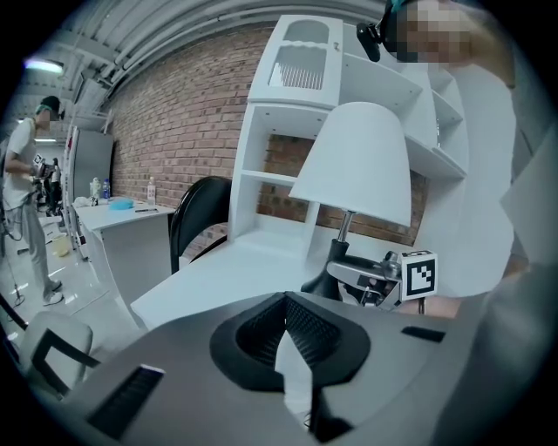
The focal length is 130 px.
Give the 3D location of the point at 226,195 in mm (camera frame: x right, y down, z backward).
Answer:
(-195, -105, -450)

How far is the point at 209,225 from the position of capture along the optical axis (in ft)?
1.411

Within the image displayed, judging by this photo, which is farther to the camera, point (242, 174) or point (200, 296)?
point (242, 174)

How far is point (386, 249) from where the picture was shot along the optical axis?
0.606 metres

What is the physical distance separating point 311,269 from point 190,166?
942 mm

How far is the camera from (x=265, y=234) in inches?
22.88

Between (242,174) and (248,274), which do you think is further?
(242,174)

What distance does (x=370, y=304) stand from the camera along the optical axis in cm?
19.2

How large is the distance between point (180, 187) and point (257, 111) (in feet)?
2.513

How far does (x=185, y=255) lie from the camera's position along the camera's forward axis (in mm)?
903

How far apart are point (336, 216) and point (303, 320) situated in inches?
27.00

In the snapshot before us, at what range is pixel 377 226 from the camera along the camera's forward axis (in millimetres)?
665

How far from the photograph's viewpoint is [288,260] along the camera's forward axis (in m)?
0.417

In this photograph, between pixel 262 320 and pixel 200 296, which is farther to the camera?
pixel 200 296

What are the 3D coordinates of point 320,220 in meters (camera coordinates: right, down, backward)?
(0.220, -0.021, -0.705)

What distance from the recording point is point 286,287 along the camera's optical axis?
298mm

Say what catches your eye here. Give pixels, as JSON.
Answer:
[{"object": "lamp", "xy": [357, 166]}]

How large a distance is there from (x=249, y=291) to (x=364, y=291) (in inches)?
9.32
